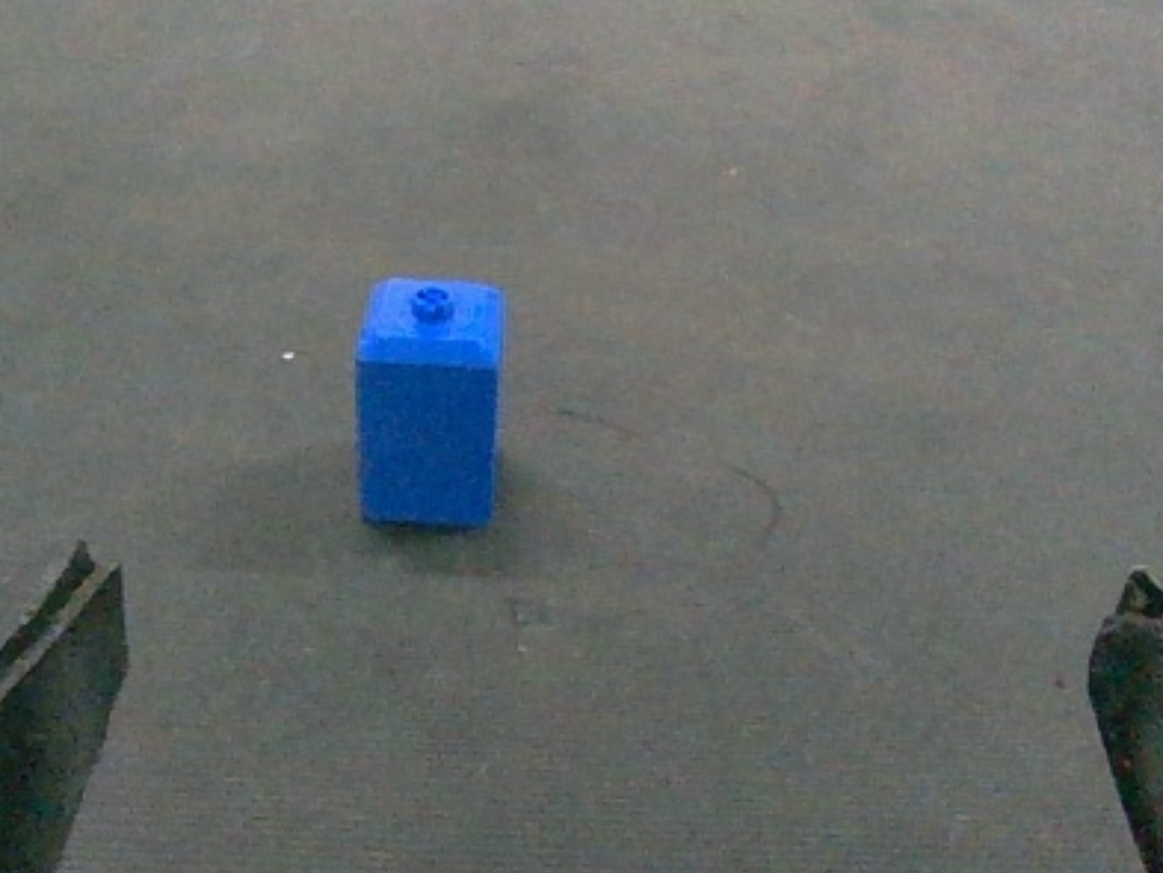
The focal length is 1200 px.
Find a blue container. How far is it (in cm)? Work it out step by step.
Pixel: (430, 332)
Edge pixels: (429, 279), (429, 525)
Apparent span = 525 - 279 = 246 px
Physical span ~ 8.2 cm
Depth = focal length * physical span / apparent span = 1200 * 8.2 / 246 = 40.0 cm
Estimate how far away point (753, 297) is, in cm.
54.1
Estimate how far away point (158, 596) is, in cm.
36.6
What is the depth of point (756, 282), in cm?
55.3
